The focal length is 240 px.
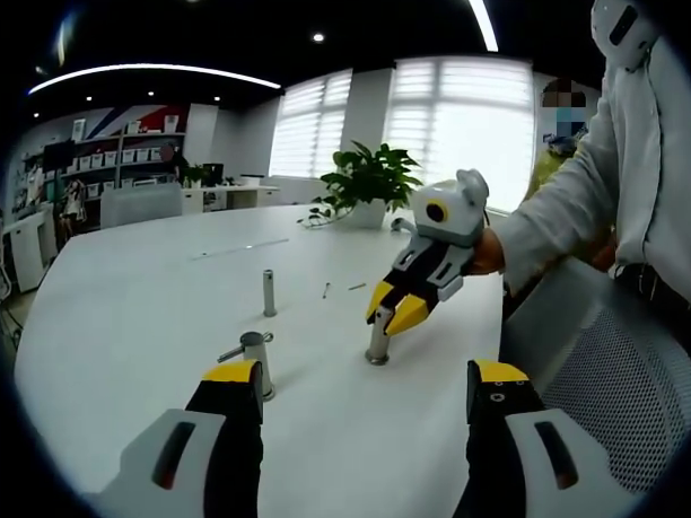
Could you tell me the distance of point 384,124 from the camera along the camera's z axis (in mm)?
2514

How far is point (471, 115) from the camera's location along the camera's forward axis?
1.92 metres

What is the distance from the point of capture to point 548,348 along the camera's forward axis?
19.8 cm

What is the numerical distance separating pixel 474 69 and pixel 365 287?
2.90 metres

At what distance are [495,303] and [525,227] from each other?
8.32 inches

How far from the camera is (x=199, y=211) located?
2418mm

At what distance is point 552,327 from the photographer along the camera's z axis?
0.21m

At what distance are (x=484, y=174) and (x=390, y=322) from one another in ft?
7.84

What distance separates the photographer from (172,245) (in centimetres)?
51.5

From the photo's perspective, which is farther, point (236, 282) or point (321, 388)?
point (236, 282)

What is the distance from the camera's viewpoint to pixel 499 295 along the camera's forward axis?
438 mm

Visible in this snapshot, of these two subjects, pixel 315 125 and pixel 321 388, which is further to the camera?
pixel 315 125

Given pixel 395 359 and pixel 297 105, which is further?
pixel 297 105

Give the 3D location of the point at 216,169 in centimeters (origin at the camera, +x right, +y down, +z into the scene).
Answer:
(-200.0, -135.1, 307.8)

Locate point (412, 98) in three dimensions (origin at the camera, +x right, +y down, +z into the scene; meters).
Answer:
(0.760, -1.901, 2.268)

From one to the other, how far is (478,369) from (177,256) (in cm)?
57.6

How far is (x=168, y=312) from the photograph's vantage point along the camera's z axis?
10.27 inches

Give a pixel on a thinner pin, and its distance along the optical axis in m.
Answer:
(268, 292), 0.294 m
